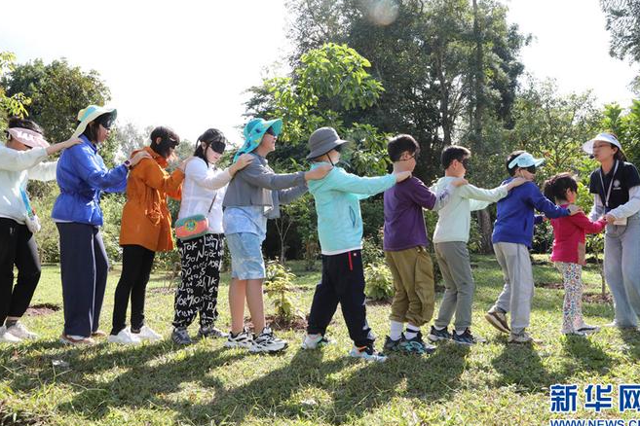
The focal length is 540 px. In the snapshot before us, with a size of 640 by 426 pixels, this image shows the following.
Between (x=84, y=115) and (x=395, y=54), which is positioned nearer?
(x=84, y=115)

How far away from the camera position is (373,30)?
22902 millimetres

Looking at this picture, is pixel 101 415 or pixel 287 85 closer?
pixel 101 415

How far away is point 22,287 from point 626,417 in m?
4.94

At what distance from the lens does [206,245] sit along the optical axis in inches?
200

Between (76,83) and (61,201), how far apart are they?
2456 centimetres

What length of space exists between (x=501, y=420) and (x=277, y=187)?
2.33 m

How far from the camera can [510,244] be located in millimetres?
5112

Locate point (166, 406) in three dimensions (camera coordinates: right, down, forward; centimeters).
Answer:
(-97, 122, 338)

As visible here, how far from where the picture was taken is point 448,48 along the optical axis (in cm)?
2325

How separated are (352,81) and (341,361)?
3.38m

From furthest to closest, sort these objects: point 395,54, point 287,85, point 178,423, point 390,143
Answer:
1. point 395,54
2. point 287,85
3. point 390,143
4. point 178,423

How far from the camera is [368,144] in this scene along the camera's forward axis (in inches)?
279

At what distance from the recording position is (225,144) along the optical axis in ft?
16.9

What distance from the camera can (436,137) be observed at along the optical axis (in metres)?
25.1

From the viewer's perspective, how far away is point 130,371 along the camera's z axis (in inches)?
158

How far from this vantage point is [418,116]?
2463cm

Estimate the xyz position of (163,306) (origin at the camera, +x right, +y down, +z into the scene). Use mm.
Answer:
(-2293, 1374, 7838)

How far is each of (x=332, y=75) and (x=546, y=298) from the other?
5451 millimetres

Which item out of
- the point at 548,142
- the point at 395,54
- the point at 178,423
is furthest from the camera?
the point at 395,54

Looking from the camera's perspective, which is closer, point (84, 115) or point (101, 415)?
point (101, 415)

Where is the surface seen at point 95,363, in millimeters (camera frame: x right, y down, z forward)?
(-1738, 1167, 4158)

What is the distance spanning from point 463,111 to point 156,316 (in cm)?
2049
